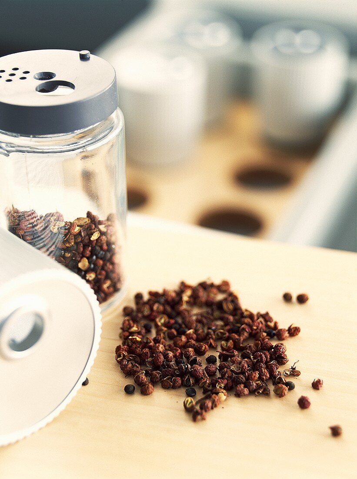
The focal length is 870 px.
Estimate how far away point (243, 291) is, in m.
0.311
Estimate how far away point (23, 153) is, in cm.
27.5
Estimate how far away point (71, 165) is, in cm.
28.1
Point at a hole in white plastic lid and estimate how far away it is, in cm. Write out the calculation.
Pixel: (25, 331)
Endpoints: (12, 350), (38, 312)
Apparent size = sqrt((38 - 12)**2 + (350 - 312)**2) = 46 px
True size ~ 1.4 cm
Depth = focal length * true size / apparent size = 870 * 1.4 / 46 = 26.5 cm
